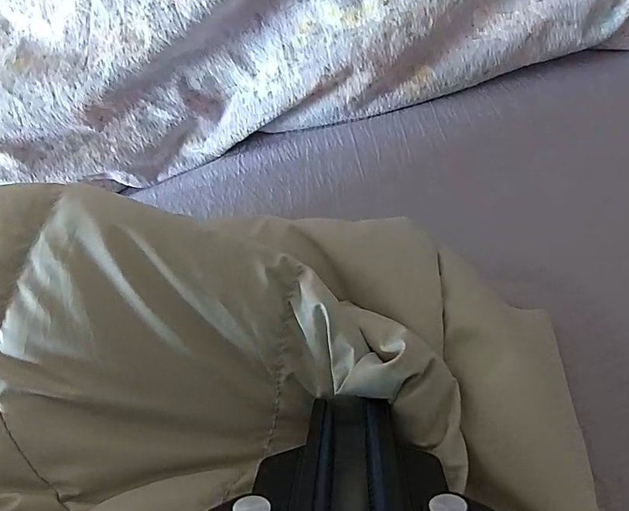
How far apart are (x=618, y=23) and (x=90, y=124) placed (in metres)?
0.343

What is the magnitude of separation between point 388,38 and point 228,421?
20.4 centimetres

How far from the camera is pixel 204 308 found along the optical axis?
0.126 meters

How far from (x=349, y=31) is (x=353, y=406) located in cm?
20.2

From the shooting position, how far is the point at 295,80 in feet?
0.816

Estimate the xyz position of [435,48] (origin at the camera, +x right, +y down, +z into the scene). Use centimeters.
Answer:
(6.2, -11.1, 23.0)

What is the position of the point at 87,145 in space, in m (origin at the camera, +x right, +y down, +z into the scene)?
(-0.152, -0.076, 0.288)

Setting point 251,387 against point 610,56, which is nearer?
point 251,387

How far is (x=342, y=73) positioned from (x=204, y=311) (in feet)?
0.547

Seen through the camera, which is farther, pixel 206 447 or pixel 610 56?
pixel 610 56

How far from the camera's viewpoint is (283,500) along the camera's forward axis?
0.269ft

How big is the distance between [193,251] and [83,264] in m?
0.035

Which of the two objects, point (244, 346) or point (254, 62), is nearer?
point (244, 346)

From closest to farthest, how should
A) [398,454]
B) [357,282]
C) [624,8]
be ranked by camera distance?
[398,454]
[357,282]
[624,8]

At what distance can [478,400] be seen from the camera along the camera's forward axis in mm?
109

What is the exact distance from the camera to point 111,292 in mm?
126

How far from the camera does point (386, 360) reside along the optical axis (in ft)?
0.358

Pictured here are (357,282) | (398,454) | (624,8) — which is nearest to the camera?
(398,454)

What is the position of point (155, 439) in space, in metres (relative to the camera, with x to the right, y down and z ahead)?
(-0.046, 0.051, 0.124)

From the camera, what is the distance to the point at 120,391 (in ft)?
0.403

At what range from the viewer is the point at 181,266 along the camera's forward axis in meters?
0.129

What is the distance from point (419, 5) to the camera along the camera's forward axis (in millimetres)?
228
